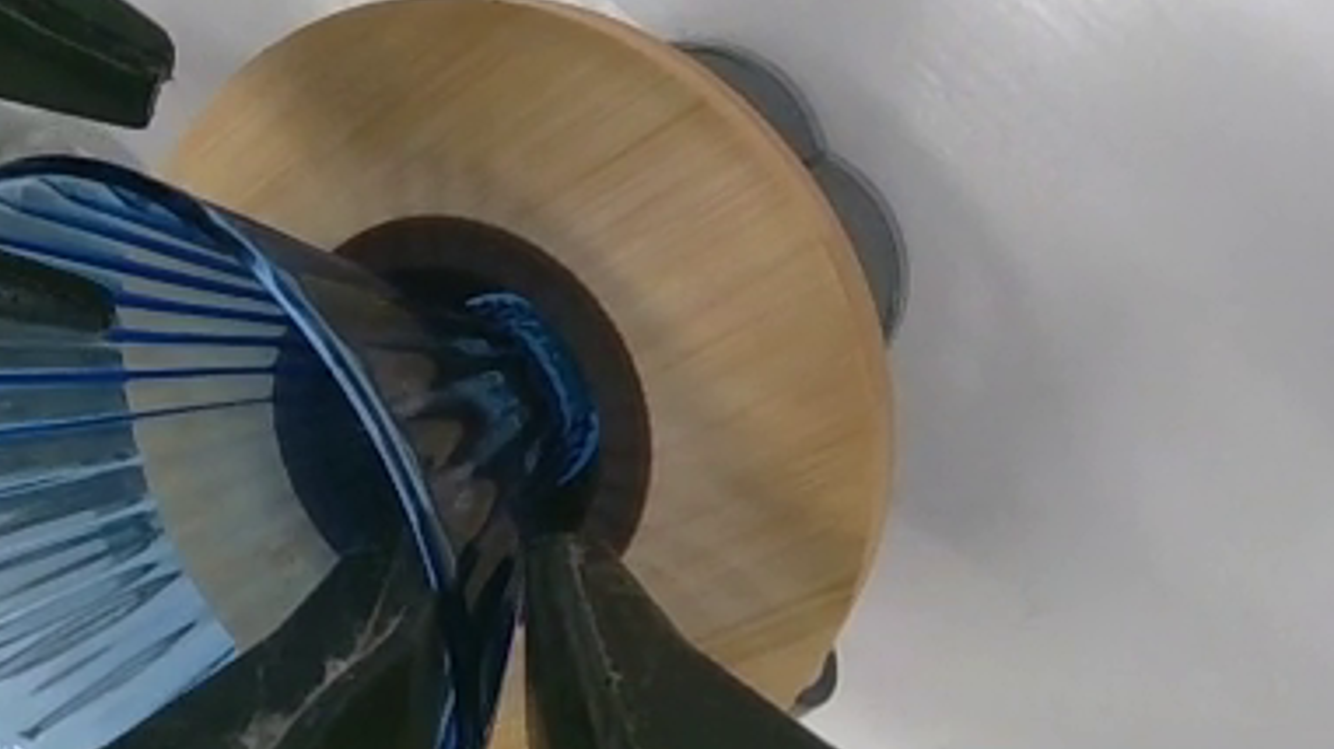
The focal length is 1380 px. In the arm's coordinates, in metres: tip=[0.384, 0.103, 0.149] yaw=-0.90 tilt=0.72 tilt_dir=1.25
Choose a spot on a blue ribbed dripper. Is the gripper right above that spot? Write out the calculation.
Blue ribbed dripper: pixel (113, 505)
Going straight down, the gripper lands at: (485, 540)
Gap right in the image ≈ -0.064 m
Gap up in the image ≈ -0.011 m (measured in the arm's xy plane; from this camera angle, the point appears above the landing spot)
Image right, in the arm's axes = (cos(yaw), sin(yaw)) = (cos(-0.90), sin(-0.90)) = (0.622, -0.783)
Image up, in the arm's axes = (-sin(yaw), cos(yaw)) = (0.783, 0.622)
Move = gap right * image right + gap up * image up = -0.064 * (0.622, -0.783) + (-0.011) * (0.783, 0.622) = (-0.048, 0.043) m
Goal = tip + move = (0.384, 0.103) + (-0.048, 0.043) = (0.336, 0.146) m
Distance to move = sqrt((-0.048)^2 + 0.043^2) = 0.064 m
Lined up (within 0.02 m)? 0.064 >= 0.02, so no
